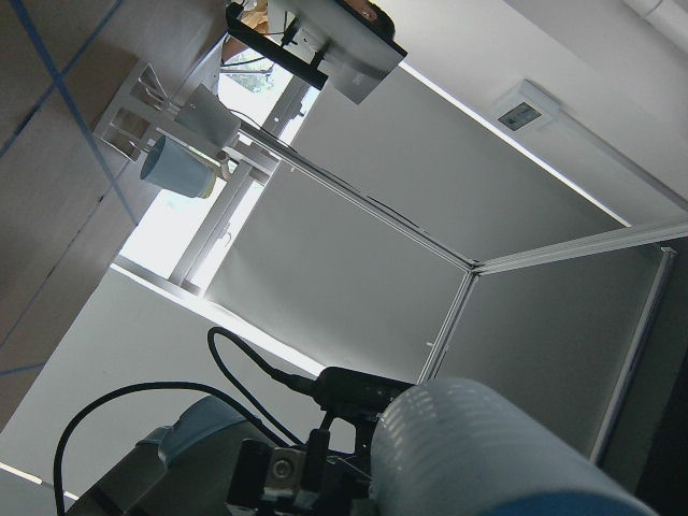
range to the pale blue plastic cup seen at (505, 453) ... 0.14 m.
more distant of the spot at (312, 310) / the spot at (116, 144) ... The spot at (312, 310).
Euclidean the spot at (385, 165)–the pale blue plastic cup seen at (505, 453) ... 2.78 m.
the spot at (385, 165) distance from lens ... 2.84 m.
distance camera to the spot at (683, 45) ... 2.27 m.
